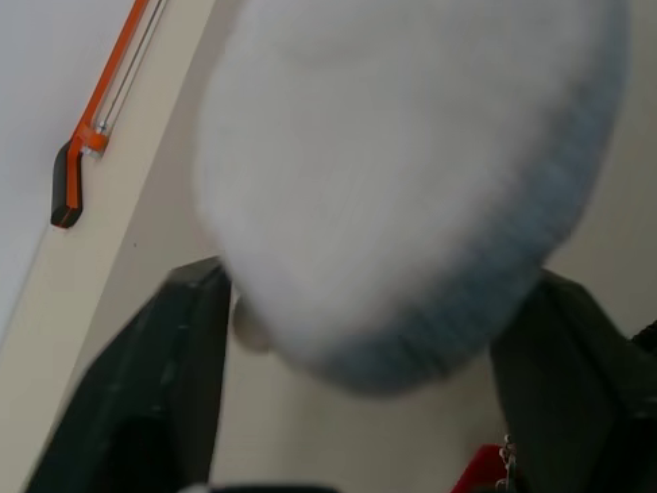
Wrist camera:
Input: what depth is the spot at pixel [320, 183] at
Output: Looks like 2.7 in.
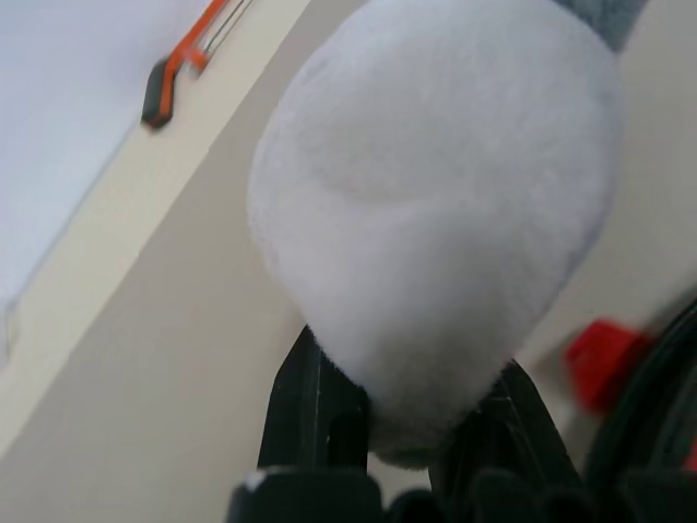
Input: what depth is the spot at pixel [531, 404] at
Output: Looks like 2.5 in.
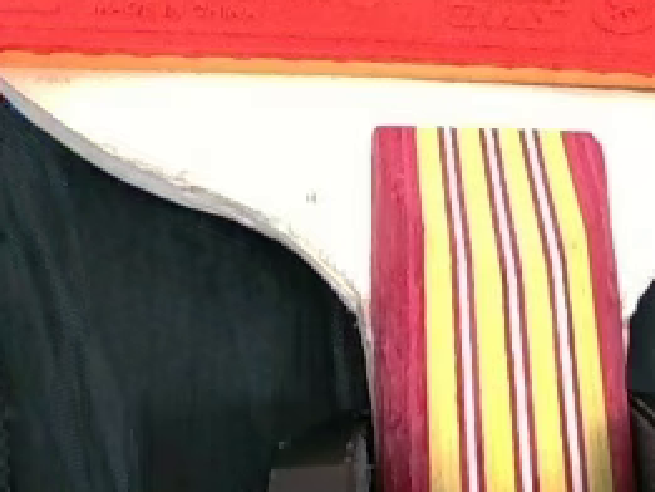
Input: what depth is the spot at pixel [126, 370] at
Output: Looks like 4.4 in.
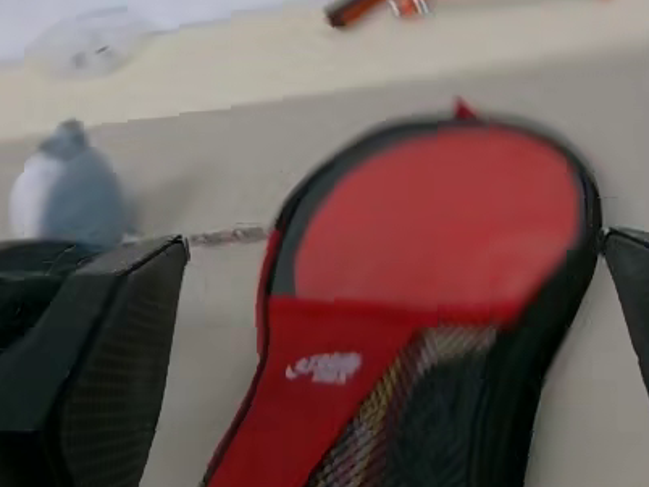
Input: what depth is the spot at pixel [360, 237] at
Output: Looks like 13.3 in.
